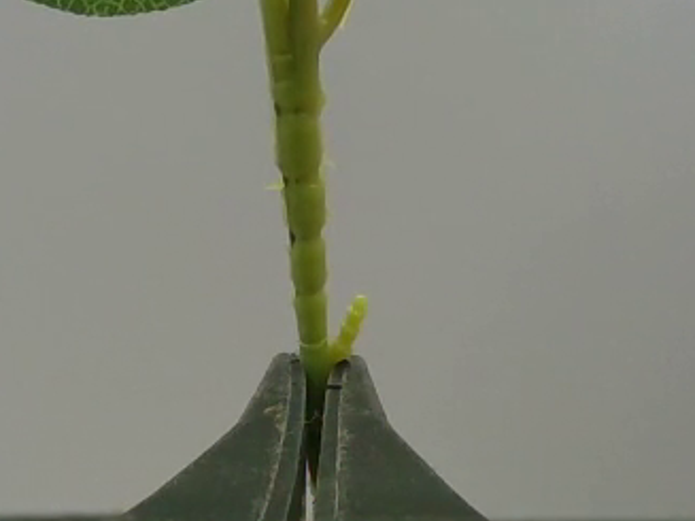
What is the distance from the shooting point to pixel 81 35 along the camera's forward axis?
550 mm

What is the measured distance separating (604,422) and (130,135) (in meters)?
0.375

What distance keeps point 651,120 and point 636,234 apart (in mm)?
74

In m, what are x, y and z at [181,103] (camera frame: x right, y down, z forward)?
(-0.110, -0.104, 0.554)

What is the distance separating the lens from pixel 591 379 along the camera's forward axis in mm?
561

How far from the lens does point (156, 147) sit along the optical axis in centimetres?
56.0

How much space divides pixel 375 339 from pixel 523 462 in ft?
0.442

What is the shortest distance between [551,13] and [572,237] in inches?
5.65

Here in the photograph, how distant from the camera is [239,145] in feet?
1.827

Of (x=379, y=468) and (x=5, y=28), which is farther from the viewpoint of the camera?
(x=5, y=28)

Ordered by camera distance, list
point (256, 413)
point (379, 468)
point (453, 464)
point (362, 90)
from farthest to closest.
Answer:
point (453, 464)
point (362, 90)
point (256, 413)
point (379, 468)

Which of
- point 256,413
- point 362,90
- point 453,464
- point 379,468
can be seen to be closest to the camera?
point 379,468

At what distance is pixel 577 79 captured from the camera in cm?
53.3

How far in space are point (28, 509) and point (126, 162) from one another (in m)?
0.266

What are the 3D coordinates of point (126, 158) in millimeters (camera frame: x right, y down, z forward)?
(-148, -68, 562)

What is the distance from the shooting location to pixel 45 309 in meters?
0.584

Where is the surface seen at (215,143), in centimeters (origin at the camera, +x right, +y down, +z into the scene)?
(-8.8, -7.8, 55.7)

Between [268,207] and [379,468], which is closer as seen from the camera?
[379,468]

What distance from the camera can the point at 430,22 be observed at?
534 mm

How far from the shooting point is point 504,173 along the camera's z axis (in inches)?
21.46

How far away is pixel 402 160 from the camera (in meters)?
0.548

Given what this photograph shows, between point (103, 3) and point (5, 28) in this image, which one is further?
point (5, 28)

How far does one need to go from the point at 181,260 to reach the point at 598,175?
283mm
